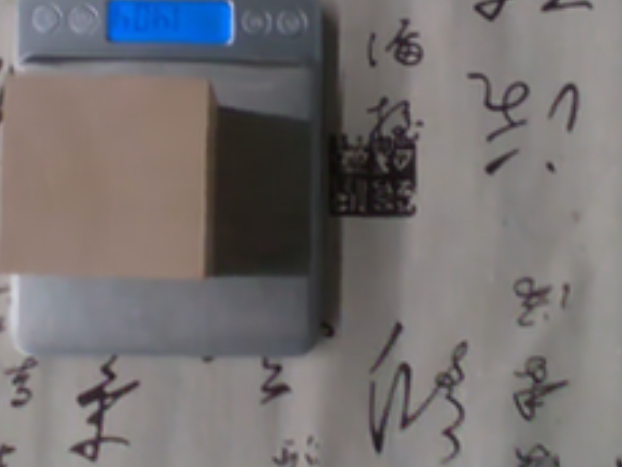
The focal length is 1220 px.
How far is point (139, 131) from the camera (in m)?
0.340
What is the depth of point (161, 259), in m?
0.338
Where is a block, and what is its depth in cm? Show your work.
Position in the image: (104, 137)
Edges: (3, 173), (212, 179)
Size in pixels = √((212 - 3)² + (179 - 173)²) = 209 px
Real size ≈ 5.8 cm
Depth = focal length × real size / size in pixels = 1220 × 5.8 / 209 = 33.9 cm
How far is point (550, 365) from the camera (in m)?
0.409
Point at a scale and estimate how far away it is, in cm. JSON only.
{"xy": [237, 39], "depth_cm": 40.4}
